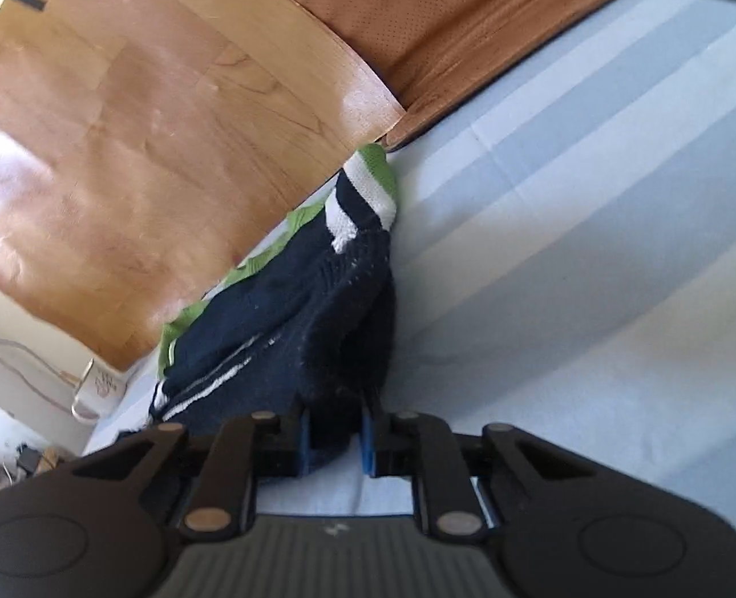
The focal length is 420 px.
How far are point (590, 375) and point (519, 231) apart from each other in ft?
0.29

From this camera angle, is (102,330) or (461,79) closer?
(461,79)

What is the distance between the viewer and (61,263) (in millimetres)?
635

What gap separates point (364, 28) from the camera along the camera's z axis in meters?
0.44

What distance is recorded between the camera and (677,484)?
93 mm

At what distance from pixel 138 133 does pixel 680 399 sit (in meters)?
0.65

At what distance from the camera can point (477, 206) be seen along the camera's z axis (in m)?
0.24

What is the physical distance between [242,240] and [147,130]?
225mm

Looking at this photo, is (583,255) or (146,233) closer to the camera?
(583,255)

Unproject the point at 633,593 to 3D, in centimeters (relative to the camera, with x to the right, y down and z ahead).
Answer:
(3.5, 3.8, 3.7)

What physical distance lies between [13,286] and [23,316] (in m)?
0.10

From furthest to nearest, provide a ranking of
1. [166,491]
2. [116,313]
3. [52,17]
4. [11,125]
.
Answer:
1. [116,313]
2. [11,125]
3. [52,17]
4. [166,491]

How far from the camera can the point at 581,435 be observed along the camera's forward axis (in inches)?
5.00

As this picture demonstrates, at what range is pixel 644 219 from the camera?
0.15 m

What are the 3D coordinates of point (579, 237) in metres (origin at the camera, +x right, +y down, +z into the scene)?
(0.094, -0.027, 0.172)

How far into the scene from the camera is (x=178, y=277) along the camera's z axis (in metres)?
0.68

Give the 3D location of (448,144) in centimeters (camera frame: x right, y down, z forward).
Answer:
(6.3, -11.8, 31.2)

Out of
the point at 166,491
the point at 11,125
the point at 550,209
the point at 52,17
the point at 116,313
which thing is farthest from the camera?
the point at 116,313

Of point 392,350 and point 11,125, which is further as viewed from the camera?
point 11,125

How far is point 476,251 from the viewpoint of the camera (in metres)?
0.22

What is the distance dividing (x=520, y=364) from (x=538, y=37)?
30.4 centimetres

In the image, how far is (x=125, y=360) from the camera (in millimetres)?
804

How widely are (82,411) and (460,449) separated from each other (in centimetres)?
88.0
